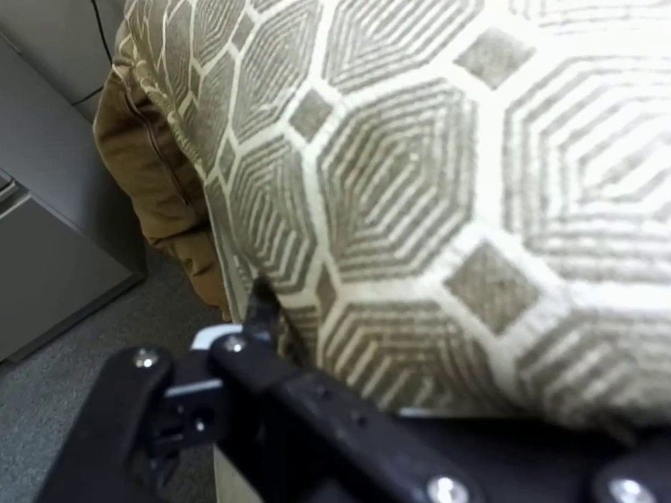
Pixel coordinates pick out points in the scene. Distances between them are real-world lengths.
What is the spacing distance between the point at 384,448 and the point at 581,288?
40mm

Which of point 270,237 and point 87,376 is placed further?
point 87,376

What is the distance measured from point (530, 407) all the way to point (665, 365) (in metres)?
0.02

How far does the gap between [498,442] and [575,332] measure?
24 mm

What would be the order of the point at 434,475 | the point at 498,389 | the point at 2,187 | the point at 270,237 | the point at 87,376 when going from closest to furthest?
the point at 434,475 → the point at 498,389 → the point at 270,237 → the point at 2,187 → the point at 87,376

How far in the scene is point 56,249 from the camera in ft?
3.49

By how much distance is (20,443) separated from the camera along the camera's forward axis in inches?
42.68

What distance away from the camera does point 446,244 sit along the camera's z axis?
0.10 metres

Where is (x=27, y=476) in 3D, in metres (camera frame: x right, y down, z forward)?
(-0.630, 0.460, 1.019)

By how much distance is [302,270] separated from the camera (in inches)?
5.23

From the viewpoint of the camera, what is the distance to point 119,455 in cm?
8.1

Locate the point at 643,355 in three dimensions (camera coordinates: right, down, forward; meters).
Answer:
(0.046, 0.015, 0.079)

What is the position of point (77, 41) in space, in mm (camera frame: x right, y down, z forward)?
(-618, -504, 1198)

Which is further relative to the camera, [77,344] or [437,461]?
[77,344]

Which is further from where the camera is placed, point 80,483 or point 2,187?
point 2,187

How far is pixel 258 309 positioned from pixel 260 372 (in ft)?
0.11

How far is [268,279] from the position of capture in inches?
5.70

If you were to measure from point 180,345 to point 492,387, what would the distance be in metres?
1.06

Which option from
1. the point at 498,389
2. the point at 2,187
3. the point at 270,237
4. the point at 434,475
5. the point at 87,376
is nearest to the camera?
the point at 434,475

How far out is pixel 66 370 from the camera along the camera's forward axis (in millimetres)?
1166

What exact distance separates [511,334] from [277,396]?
42 millimetres

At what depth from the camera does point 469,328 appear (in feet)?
0.31

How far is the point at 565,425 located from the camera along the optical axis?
0.291ft
